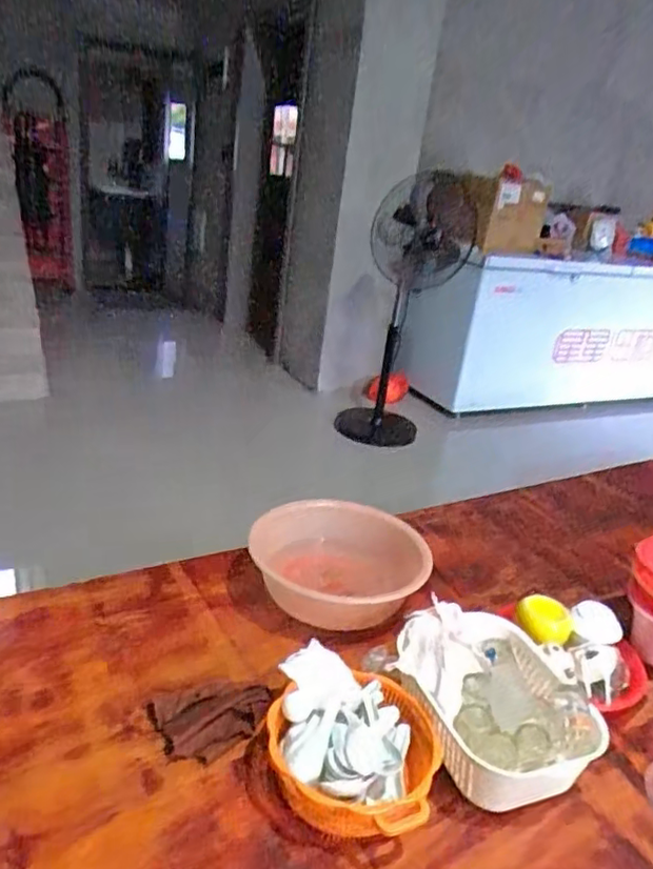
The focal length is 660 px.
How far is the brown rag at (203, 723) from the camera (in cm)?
90.2
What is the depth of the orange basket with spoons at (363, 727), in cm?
86.0
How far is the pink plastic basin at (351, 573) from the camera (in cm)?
123.5
